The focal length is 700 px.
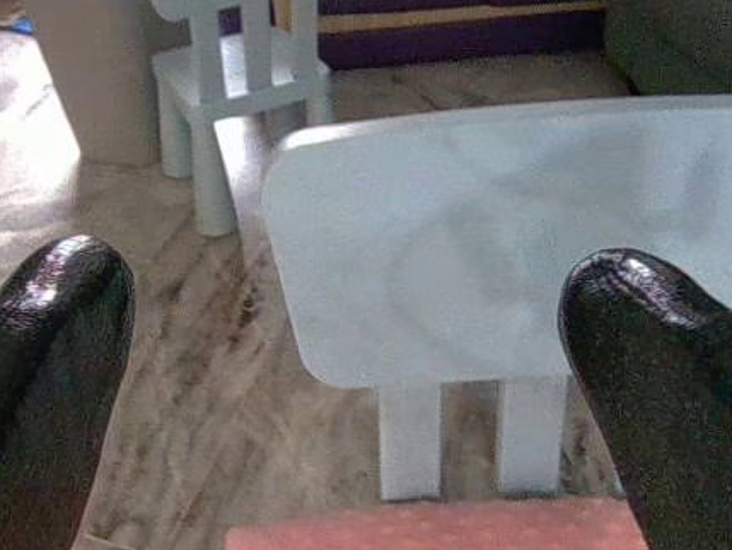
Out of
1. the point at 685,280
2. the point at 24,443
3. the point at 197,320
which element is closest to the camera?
the point at 24,443

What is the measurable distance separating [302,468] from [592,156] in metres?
0.679

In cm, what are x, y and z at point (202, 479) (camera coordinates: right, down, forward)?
(-22.5, 27.9, 95.7)

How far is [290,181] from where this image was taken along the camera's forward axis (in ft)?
1.358

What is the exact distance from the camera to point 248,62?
1.165m

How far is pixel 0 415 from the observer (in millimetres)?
63

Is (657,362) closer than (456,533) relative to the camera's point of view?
Yes

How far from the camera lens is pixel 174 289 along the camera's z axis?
1.231m

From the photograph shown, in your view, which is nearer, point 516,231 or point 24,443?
point 24,443

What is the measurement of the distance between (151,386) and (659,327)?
106.8cm

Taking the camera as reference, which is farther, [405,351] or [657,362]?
[405,351]

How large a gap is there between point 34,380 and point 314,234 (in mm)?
363

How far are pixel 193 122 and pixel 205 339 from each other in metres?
0.377

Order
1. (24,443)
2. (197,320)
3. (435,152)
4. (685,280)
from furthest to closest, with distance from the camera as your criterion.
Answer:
(197,320) → (435,152) → (685,280) → (24,443)

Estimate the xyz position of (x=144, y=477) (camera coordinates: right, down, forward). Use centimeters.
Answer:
(-30.8, 28.0, 96.0)

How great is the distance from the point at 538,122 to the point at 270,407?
2.411ft

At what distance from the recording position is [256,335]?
1146 mm

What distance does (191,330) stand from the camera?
3.803ft

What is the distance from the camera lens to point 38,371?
7.0cm

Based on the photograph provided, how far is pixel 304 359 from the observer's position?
0.477 m

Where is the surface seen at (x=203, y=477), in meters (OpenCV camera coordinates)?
(-0.223, 0.278, 0.959)

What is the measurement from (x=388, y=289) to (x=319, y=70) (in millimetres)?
885

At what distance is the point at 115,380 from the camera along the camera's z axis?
3.80 inches
